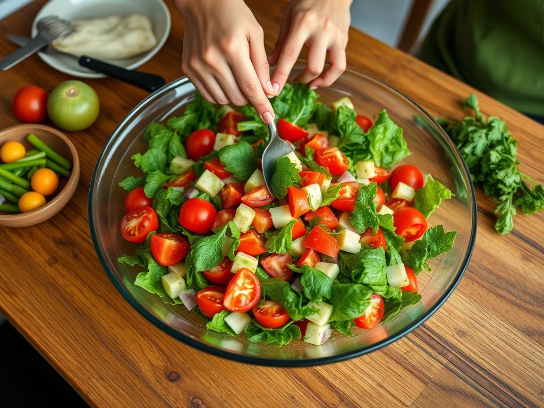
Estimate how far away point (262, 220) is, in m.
0.452
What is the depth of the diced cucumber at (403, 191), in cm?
49.8
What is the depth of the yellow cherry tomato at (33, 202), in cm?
48.5
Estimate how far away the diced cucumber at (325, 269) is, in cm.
42.4
